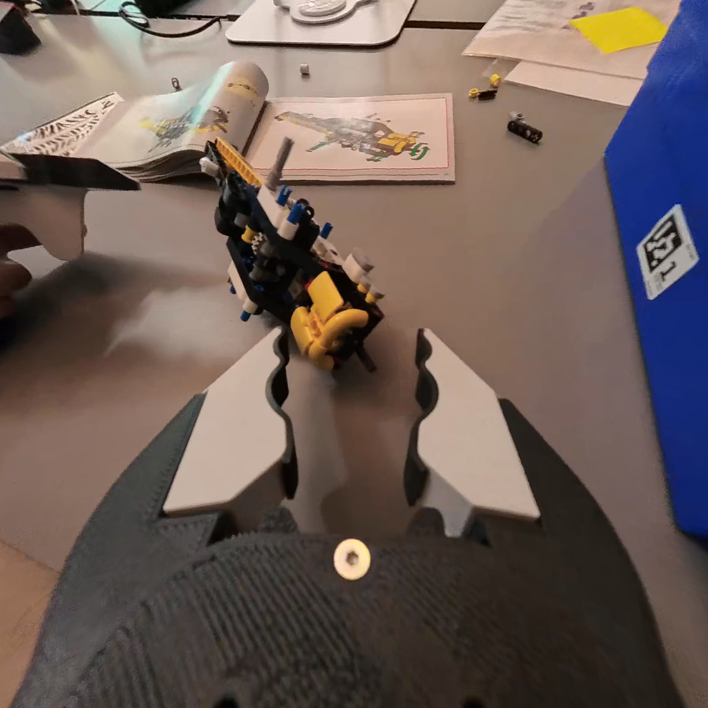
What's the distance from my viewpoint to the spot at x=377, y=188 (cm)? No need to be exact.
24 centimeters

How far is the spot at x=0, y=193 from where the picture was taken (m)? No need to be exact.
0.18 meters

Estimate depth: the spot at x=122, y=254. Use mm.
233 millimeters

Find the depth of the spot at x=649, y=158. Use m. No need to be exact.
0.17 meters

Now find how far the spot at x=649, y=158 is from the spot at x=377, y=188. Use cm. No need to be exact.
17 centimeters

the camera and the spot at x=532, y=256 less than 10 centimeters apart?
Nope

